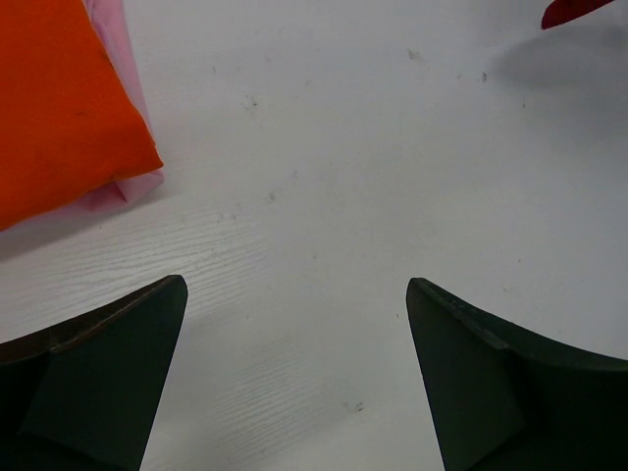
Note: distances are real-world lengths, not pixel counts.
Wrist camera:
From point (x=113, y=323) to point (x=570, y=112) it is 564 millimetres.
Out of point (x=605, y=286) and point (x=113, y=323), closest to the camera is point (x=113, y=323).
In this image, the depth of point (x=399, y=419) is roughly 327 millimetres.
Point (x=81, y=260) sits 272 millimetres from the camera.
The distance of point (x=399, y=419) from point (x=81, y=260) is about 283 millimetres.
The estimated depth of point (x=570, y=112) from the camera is 475 millimetres.
